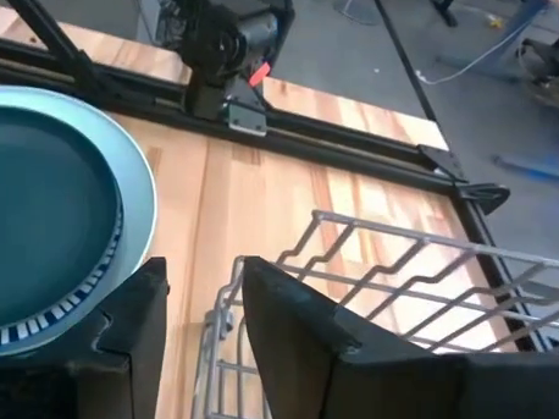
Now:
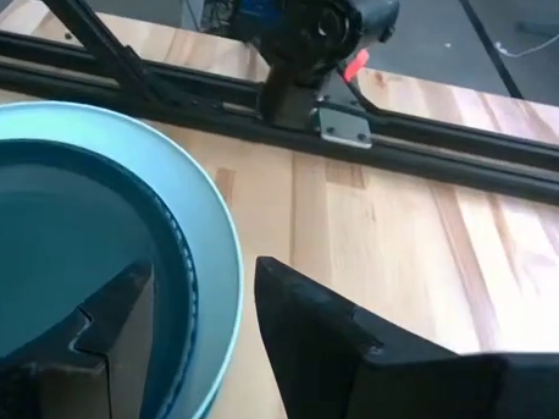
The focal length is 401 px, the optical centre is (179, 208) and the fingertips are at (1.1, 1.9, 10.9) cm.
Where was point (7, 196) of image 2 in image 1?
out of view
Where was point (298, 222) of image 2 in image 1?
[207, 187]
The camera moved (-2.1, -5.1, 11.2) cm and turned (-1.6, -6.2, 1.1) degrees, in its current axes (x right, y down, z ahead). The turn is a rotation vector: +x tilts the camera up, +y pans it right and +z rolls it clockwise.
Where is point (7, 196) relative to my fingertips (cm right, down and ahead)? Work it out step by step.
Match in image 1: out of view, so can't triangulate
Depth by eye ≈ 24.4 cm
Right of the camera = (x - centre x) * depth / focal length = (7 - 179) * 24.4 / 401 = -10.5 cm
Down from the camera = (y - centre y) * depth / focal length = (196 - 208) * 24.4 / 401 = -0.7 cm
From the fingertips = (right, down, depth) - fingertips = (-10.5, -0.7, 24.4) - (1.1, 1.9, 10.9) = (-11.6, -2.6, 13.5) cm
Would the fingertips close on that exact spot? no
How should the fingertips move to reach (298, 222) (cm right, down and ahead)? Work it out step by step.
Match in image 1: (207, 187)
Lens distortion: small
With the camera's turn undone = (207, 187) rotated by (1.6, 6.2, -1.1) degrees = (251, 174)
Parallax in y = 174 - 222 = -48 px
Pixels from centre = 174 - 208 = -34 px
Depth = (focal length * move down - pixels from centre * move ahead) / parallax = (401 * (-5.1) - (-34) * 11.2) / (-48) = (-2045.1 - (-380.8)) / (-48) = -1664.3 / (-48) = 34.7 cm
Right of the camera = (x - centre x) * depth / focal length = (298 - 179) * 34.7 / 401 = 10.3 cm
Down from the camera = (y - centre y) * depth / focal length = (222 - 208) * 34.7 / 401 = 1.2 cm
From the fingertips = (right, down, depth) - fingertips = (10.3, 1.2, 34.7) - (1.1, 1.9, 10.9) = (9.2, -0.7, 23.8) cm
Would the fingertips close on that exact spot? no
